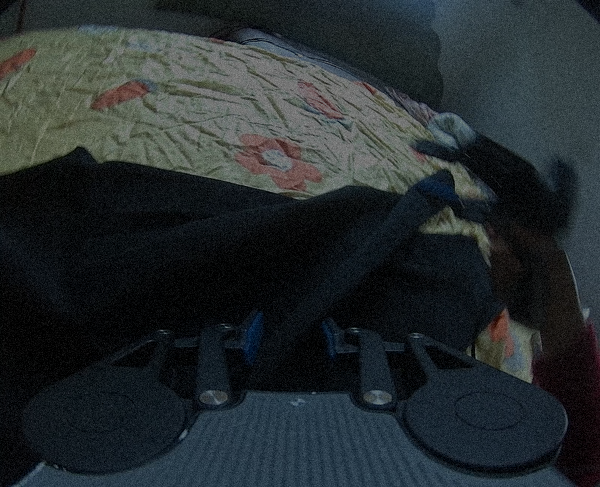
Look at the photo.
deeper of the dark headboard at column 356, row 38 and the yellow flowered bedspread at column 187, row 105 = dark headboard
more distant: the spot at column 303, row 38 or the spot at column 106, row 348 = spot at column 303, row 38
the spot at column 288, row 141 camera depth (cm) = 32.0
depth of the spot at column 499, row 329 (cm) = 27.9
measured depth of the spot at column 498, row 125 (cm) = 156.0
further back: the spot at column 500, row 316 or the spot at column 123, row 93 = spot at column 500, row 316
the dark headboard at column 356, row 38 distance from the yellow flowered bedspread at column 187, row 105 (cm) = 149.7
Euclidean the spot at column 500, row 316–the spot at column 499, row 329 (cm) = 3.2
